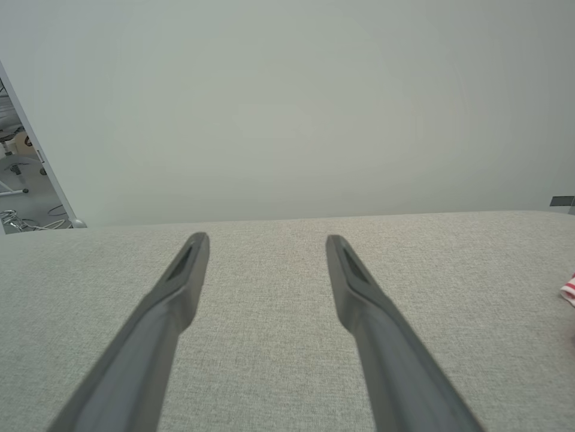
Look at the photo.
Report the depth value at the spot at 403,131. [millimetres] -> It's about 553 mm away.
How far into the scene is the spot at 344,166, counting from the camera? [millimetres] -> Its depth is about 601 mm.
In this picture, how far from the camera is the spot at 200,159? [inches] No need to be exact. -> It's 25 in away.
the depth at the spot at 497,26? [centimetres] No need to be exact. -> The spot at 497,26 sits about 46 cm away.
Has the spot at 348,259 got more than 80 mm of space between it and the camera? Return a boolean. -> true
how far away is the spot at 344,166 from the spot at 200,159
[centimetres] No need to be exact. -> About 31 cm.
